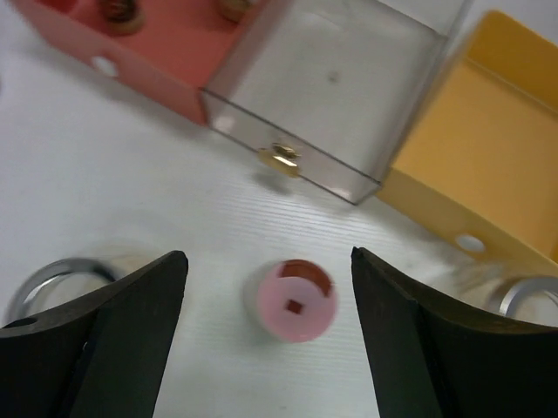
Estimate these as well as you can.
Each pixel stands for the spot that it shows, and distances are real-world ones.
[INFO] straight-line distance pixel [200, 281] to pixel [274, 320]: 12.2 centimeters
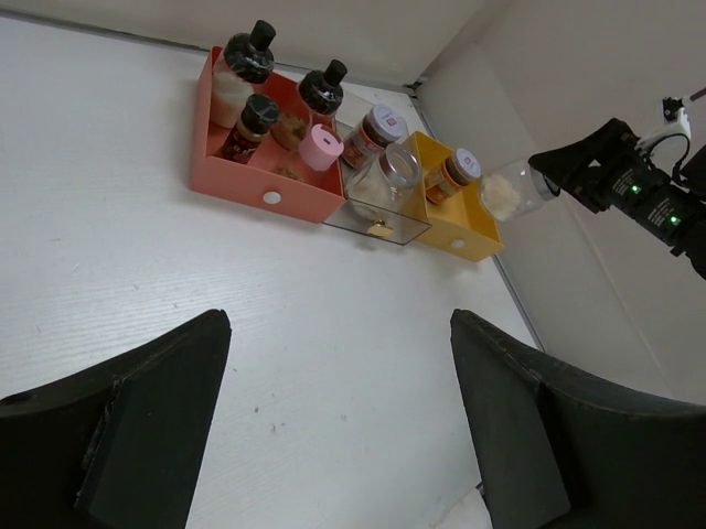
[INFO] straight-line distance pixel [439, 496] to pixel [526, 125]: 69.0 centimeters
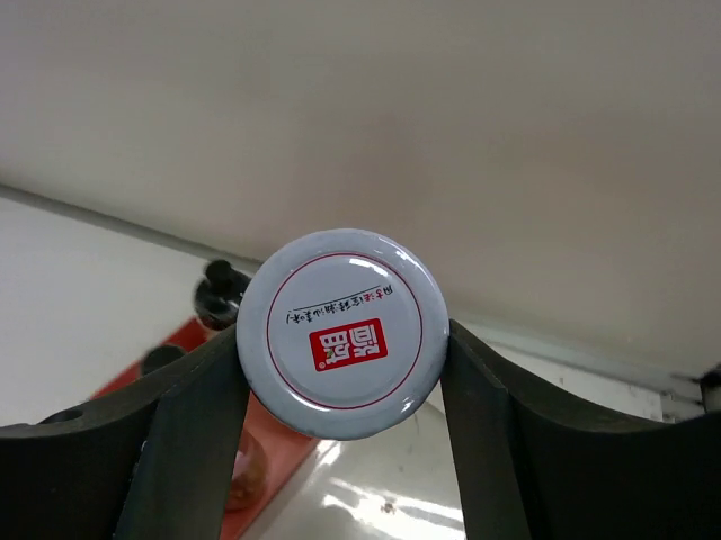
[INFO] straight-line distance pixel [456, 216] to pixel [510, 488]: 37.8 centimeters
